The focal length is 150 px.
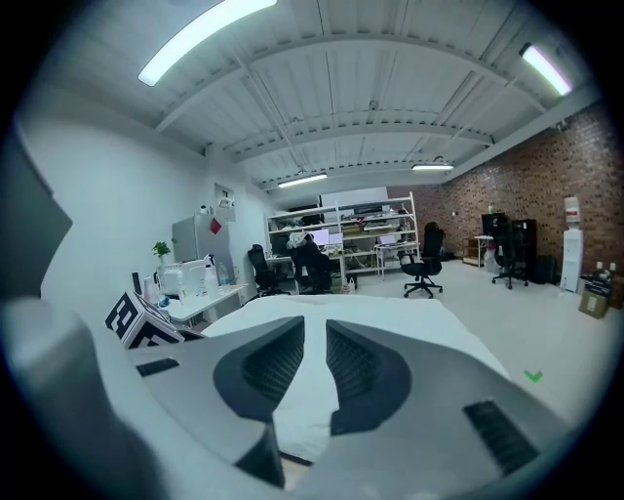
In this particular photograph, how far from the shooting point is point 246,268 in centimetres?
254.6

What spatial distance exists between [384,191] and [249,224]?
5044 millimetres

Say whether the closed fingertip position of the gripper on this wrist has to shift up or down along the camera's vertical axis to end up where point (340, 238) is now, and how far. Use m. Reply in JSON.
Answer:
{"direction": "up", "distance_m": 0.263}

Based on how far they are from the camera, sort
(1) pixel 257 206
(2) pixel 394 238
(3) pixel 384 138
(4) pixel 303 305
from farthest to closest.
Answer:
(1) pixel 257 206
(2) pixel 394 238
(3) pixel 384 138
(4) pixel 303 305

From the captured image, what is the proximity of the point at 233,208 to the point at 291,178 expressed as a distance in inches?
81.67

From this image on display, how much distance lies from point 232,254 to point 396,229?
3.594 metres

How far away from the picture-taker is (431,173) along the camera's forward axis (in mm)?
3383

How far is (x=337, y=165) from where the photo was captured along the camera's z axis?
11.105 feet

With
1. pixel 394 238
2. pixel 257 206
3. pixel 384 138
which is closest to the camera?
pixel 384 138

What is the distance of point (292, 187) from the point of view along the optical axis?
13.536 ft

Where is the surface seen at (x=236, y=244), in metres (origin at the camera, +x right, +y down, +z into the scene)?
(-1.335, -0.075, 2.353)

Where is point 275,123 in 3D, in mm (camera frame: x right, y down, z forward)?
(-576, -1884, 1765)

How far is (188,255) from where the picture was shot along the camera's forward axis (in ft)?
4.298

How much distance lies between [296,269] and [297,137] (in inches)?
88.10

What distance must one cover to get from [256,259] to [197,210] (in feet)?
4.403

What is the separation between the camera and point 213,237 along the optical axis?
1490 millimetres

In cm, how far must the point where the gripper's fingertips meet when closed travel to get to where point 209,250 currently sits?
174.7

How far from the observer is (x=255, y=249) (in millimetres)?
2736

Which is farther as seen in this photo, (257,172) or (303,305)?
(257,172)

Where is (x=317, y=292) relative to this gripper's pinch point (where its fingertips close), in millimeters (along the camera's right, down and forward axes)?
(69, 708, 2393)

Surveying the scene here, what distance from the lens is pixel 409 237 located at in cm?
367.1

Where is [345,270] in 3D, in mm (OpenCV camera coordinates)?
(781, 541, 3521)

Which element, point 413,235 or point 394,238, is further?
point 413,235

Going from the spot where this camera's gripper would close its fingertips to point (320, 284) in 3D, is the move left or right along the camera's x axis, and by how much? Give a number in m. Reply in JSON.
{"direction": "right", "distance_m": 0.119}

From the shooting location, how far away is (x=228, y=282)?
3.197 feet

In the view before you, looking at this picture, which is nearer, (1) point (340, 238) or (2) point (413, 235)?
(1) point (340, 238)

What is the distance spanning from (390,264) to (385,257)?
0.225m
